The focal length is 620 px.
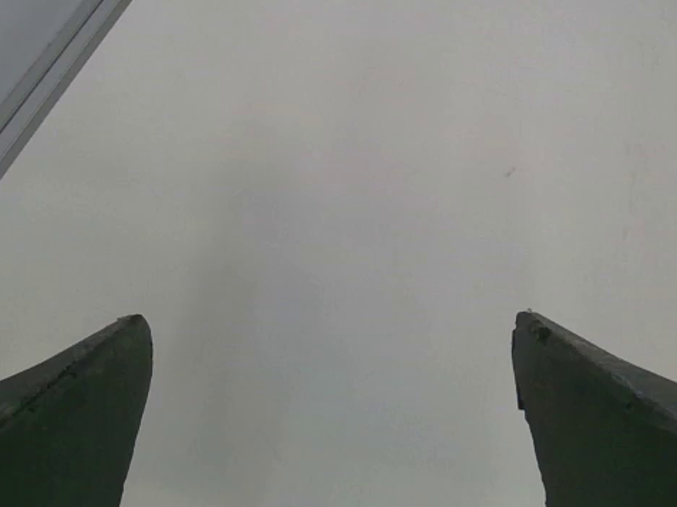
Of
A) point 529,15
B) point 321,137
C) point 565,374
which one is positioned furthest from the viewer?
point 529,15

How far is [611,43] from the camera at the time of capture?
374mm

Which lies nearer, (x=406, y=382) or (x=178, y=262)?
(x=406, y=382)

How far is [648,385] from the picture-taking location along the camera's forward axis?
9.8 cm

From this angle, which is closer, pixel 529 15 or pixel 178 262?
pixel 178 262

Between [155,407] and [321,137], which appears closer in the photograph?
[155,407]

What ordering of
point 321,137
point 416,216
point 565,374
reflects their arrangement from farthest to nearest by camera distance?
point 321,137, point 416,216, point 565,374

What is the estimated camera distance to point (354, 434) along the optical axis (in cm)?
24.1

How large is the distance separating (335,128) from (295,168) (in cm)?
3.5

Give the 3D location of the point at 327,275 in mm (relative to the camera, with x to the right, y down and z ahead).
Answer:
(-5, 10, 281)

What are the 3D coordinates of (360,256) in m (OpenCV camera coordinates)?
(0.010, 0.001, 0.287)

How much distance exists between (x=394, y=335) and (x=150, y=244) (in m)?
0.120

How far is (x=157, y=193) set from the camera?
0.998 ft

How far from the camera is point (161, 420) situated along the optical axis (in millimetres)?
242

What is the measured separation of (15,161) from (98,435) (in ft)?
0.806

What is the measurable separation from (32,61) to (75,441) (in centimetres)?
34.7

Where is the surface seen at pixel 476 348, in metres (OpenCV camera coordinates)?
(0.059, 0.040, 0.262)

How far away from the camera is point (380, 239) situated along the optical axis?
0.292 m

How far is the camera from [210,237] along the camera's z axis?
0.954ft

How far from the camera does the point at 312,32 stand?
0.374m

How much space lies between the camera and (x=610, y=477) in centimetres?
9.9

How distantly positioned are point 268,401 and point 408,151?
0.150m
